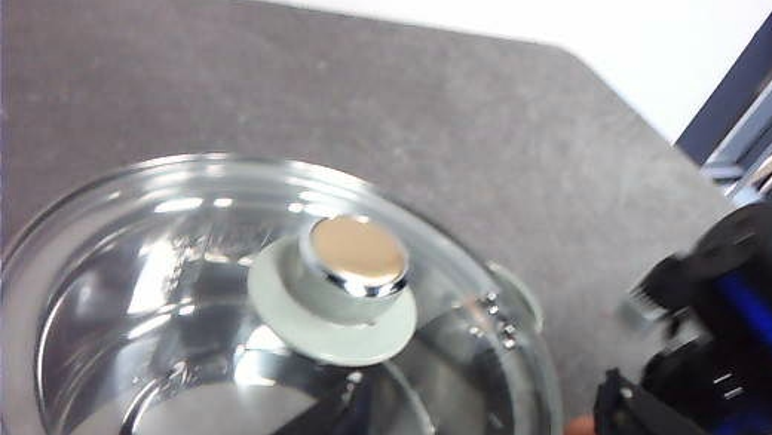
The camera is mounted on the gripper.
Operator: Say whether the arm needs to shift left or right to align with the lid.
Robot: left
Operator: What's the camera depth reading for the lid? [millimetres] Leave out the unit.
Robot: 335
